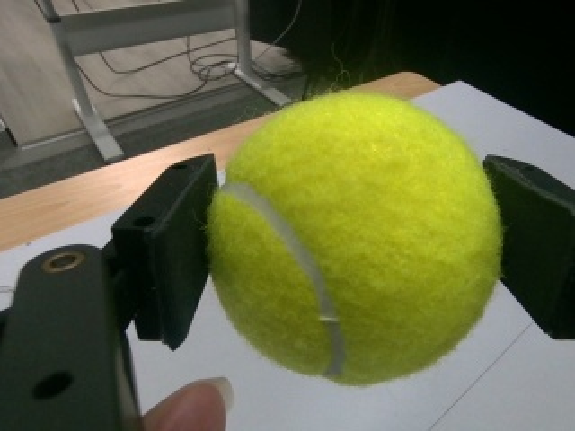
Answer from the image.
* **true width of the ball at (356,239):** 6.7cm
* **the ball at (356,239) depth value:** 7.5cm
